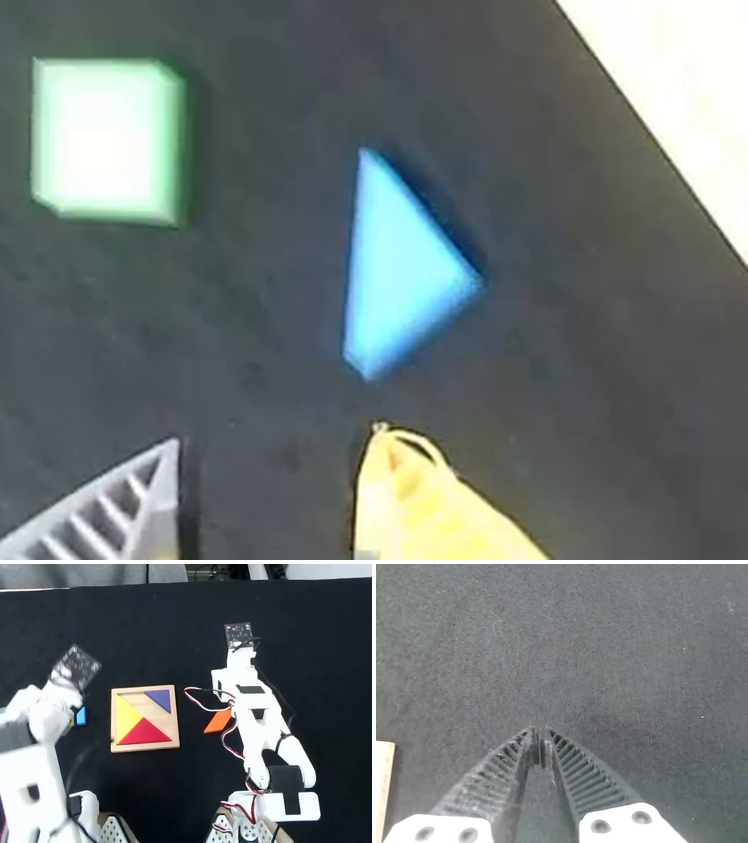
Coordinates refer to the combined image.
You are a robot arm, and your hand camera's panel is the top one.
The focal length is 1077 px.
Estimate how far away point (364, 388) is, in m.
0.252
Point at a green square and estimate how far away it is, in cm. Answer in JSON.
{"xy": [108, 138], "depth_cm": 27.2}
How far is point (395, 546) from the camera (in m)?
0.109
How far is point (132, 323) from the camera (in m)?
0.281
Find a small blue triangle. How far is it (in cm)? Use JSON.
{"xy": [400, 266], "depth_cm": 24.2}
